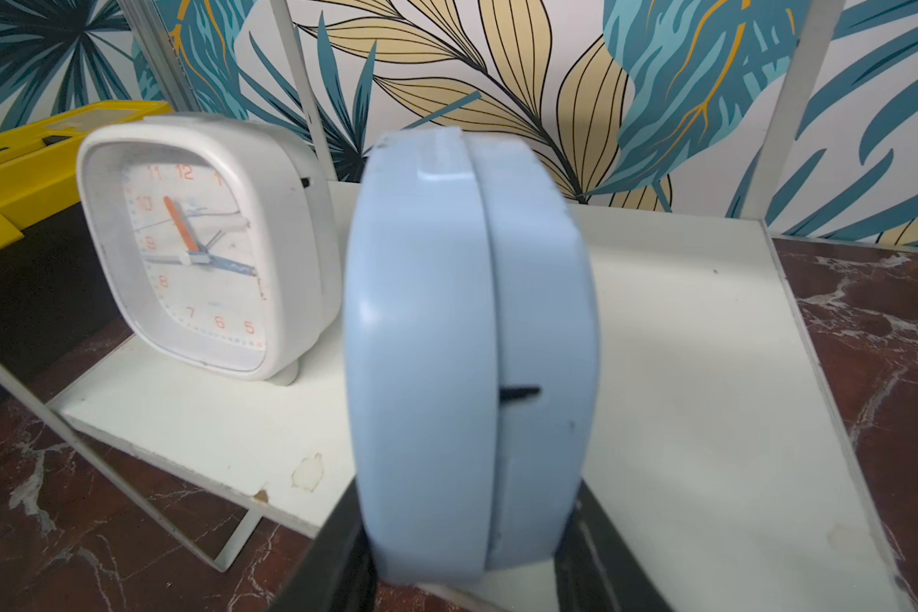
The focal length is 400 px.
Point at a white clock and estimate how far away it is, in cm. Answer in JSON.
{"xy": [205, 194], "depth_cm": 14.4}
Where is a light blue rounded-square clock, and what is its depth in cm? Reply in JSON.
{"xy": [467, 299], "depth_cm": 5.8}
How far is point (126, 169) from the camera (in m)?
0.154
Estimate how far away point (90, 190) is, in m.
0.154
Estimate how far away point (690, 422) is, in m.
0.137
